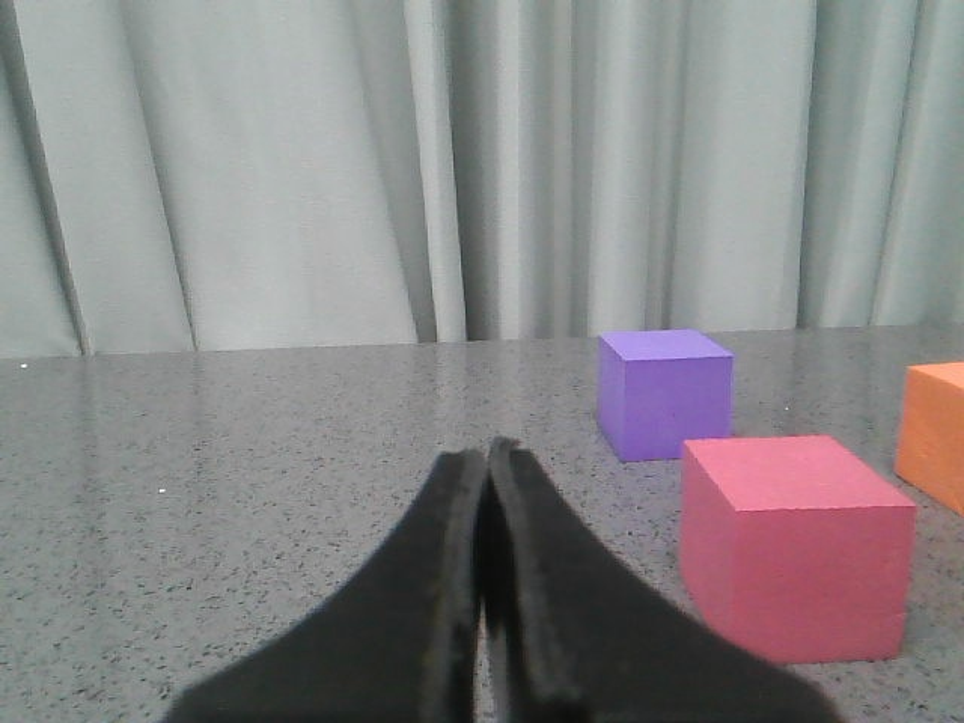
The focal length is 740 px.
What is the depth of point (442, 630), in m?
0.068
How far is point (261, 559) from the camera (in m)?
0.328
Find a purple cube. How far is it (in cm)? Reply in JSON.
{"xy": [663, 392], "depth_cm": 40.6}
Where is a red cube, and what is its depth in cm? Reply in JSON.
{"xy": [794, 547], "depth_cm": 24.4}
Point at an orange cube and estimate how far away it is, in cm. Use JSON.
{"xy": [937, 434], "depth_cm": 36.2}
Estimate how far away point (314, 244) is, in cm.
65.2
